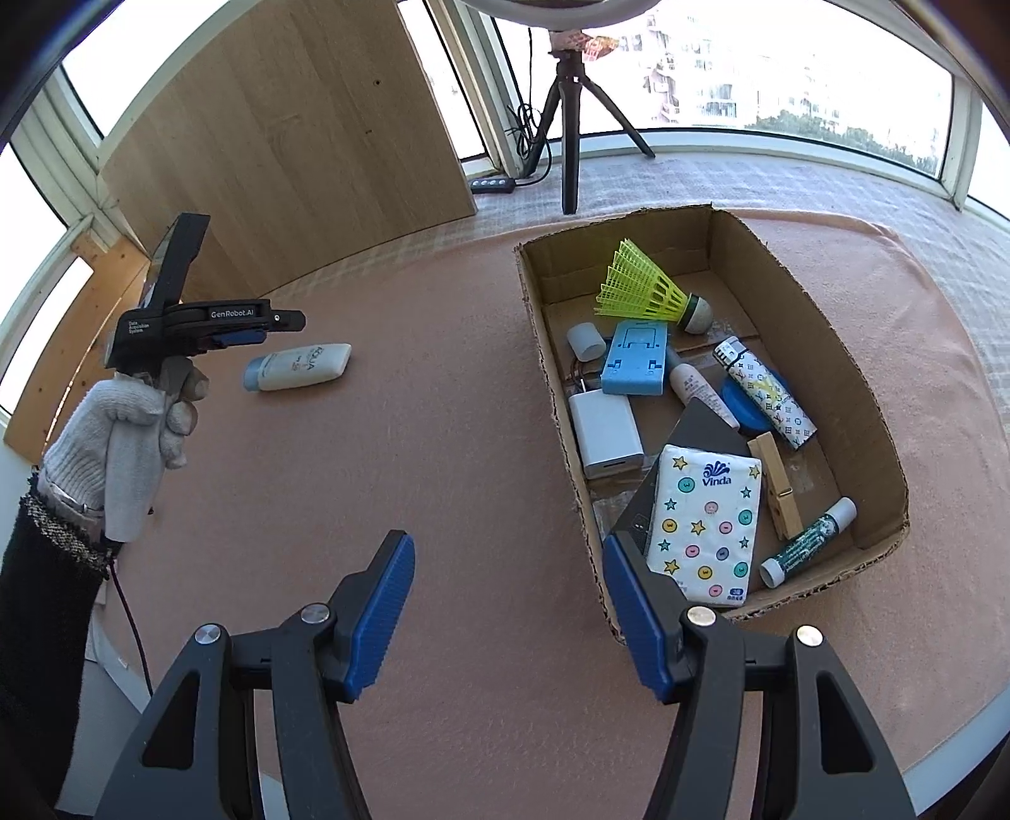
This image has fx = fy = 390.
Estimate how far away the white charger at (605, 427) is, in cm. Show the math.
Actual size ≈ 5.1 cm
Edges: (596, 389), (616, 474)
Apparent size = √((616 - 596)² + (474 - 389)²) = 87 px
Distance = focal length · actual size / apparent size = 390 · 5.1 / 87 = 22.9 cm
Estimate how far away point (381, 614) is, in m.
0.081
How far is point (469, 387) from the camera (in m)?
0.288
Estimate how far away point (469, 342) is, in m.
0.309
